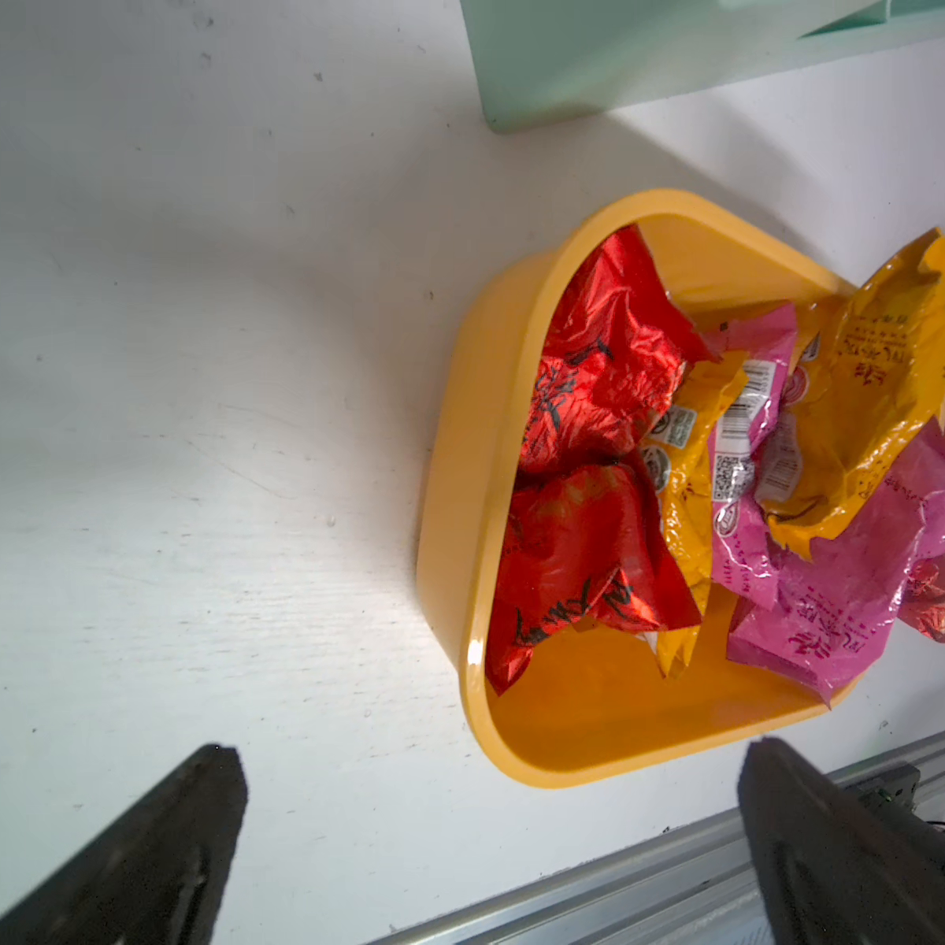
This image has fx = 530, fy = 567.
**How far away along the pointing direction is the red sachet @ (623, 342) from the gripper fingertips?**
9.4 centimeters.

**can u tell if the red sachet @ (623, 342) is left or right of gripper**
Right.

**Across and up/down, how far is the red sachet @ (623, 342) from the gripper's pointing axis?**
Right by 3.8 centimeters, up by 4.7 centimeters.

